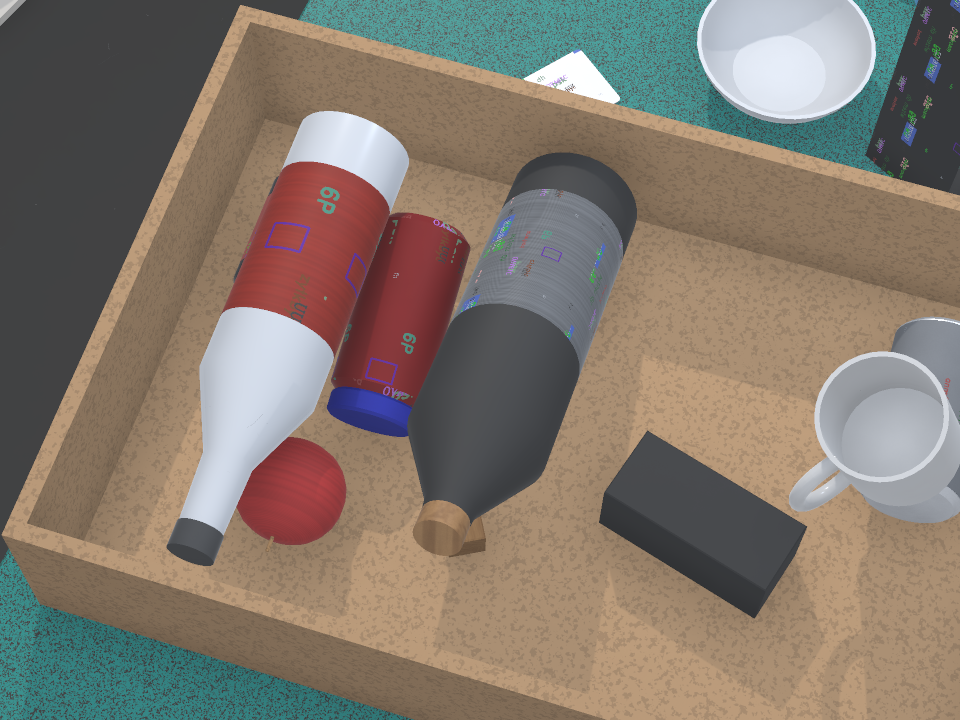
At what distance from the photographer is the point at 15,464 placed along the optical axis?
233.2cm

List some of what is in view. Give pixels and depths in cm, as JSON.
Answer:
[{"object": "jar", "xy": [398, 323], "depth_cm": 128.1}, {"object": "box", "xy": [701, 524], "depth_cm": 124.3}]

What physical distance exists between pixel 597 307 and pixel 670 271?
130 millimetres

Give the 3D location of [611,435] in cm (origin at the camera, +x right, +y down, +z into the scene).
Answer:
(8.8, 5.0, 132.7)

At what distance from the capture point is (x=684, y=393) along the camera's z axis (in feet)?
4.400

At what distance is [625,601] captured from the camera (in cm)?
127.5

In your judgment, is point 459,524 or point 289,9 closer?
point 459,524

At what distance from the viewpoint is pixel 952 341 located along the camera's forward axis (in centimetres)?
128.7

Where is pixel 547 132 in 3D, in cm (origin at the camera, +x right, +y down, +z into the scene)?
(4.5, -15.3, 133.8)

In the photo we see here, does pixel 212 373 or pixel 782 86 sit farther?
pixel 782 86

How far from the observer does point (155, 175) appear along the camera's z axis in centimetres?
251.1

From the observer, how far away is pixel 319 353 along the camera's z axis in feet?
4.027

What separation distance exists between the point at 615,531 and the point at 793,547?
0.121 m

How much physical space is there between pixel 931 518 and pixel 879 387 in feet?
0.329

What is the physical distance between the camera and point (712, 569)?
124.6 centimetres

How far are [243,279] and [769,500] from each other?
1.222 ft

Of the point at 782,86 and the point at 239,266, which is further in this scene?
the point at 782,86

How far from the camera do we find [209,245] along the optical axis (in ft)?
4.544
